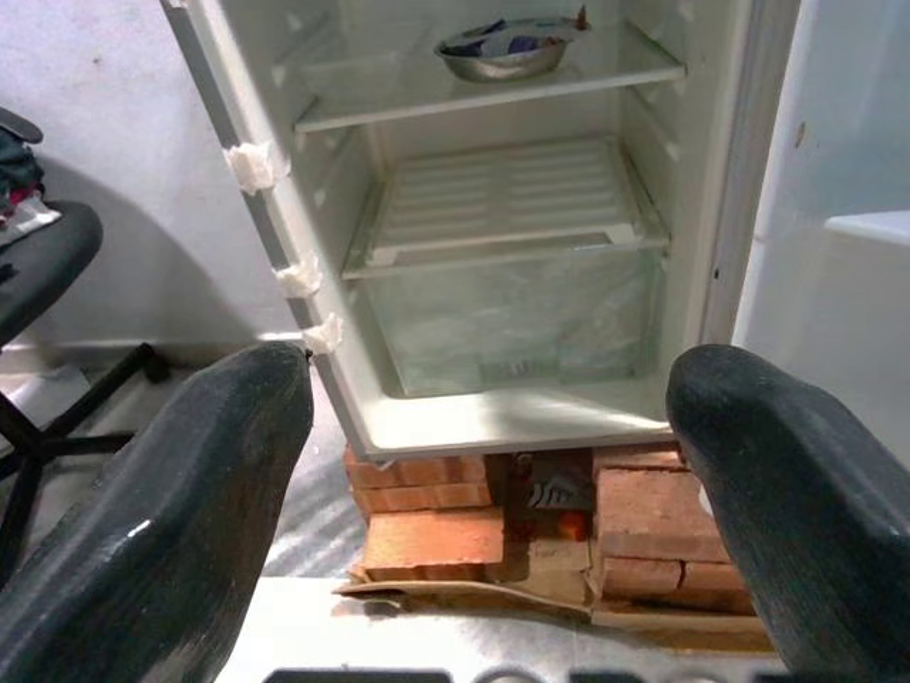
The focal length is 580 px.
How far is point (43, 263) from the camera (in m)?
0.886
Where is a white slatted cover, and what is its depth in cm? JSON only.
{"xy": [498, 198], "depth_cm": 74.0}
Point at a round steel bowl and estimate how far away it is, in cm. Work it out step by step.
Position in the image: (504, 50)
Opposite edges: (445, 62), (558, 62)
Span in pixels = 558 − 445 = 113 px
Actual span ≈ 11.6 cm
Distance = focal length × actual span ÷ span in pixels = 580 × 11.6 ÷ 113 = 59.5 cm
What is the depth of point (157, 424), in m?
0.067
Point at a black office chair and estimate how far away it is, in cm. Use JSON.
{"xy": [41, 271], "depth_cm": 88.1}
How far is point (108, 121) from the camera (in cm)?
99.6
